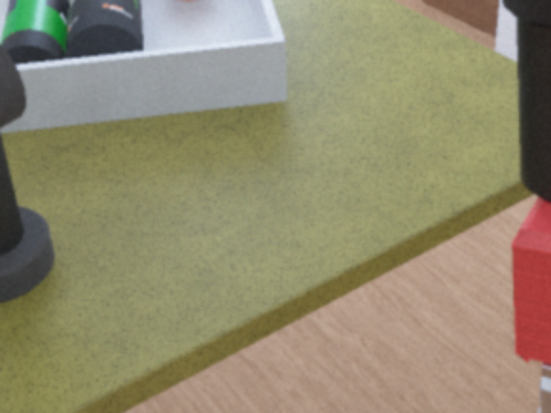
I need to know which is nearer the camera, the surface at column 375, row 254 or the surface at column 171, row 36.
surface at column 375, row 254

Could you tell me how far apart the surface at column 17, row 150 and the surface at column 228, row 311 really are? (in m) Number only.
0.339

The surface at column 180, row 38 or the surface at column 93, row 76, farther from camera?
surface at column 180, row 38

